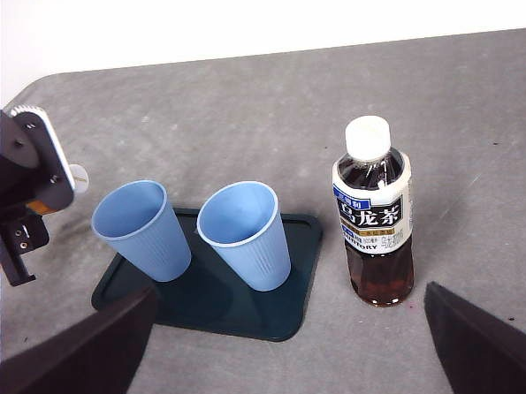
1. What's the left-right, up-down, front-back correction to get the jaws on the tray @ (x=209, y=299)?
I'd say 9.1 centimetres to the left, 19.4 centimetres down and 27.3 centimetres forward.
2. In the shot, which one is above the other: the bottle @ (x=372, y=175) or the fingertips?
In the shot, the bottle @ (x=372, y=175) is above the fingertips.
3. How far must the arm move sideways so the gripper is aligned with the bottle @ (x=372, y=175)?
I'd say 5.8 centimetres to the right.
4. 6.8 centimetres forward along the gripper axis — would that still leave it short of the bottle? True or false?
true
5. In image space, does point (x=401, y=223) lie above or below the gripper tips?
In the image, point (x=401, y=223) is above the gripper tips.
